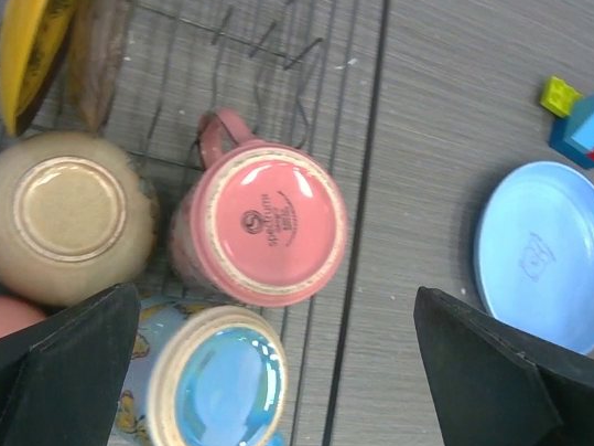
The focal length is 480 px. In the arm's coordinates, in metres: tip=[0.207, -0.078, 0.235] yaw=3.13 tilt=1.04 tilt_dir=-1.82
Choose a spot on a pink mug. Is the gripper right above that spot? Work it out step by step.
Pink mug: at (258, 233)
Where the gripper would land: (165, 297)
Gap right in the image ≈ 0.025 m
Gap up in the image ≈ 0.032 m
Image right, in the arm's axes = (cos(yaw), sin(yaw)) = (cos(3.13), sin(3.13)) = (-1.000, 0.012)
Image up, in the arm's axes = (-sin(yaw), cos(yaw)) = (-0.012, -1.000)
Move = gap right · image right + gap up · image up = 0.025 · (-1.000, 0.012) + 0.032 · (-0.012, -1.000) = (-0.025, -0.032) m
New position = tip + move = (0.207, -0.078) + (-0.025, -0.032) = (0.182, -0.110) m
Distance to move = √((-0.025)² + (-0.032)²) = 0.041 m
Lined up (within 0.02 m)? 0.041 ≥ 0.02, so no
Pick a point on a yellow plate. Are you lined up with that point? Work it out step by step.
Yellow plate: at (41, 3)
Where the gripper would land: (165, 297)
Gap right in the image ≈ -0.081 m
Gap up in the image ≈ 0.132 m
Image right, in the arm's axes = (cos(yaw), sin(yaw)) = (cos(3.13), sin(3.13)) = (-1.000, 0.012)
Image up, in the arm's axes = (-sin(yaw), cos(yaw)) = (-0.012, -1.000)
Move = gap right · image right + gap up · image up = -0.081 · (-1.000, 0.012) + 0.132 · (-0.012, -1.000) = (0.079, -0.133) m
New position = tip + move = (0.207, -0.078) + (0.079, -0.133) = (0.286, -0.211) m
Distance to move = √(0.079² + (-0.133)²) = 0.155 m
Lined up (within 0.02 m)? 0.155 ≥ 0.02, so no
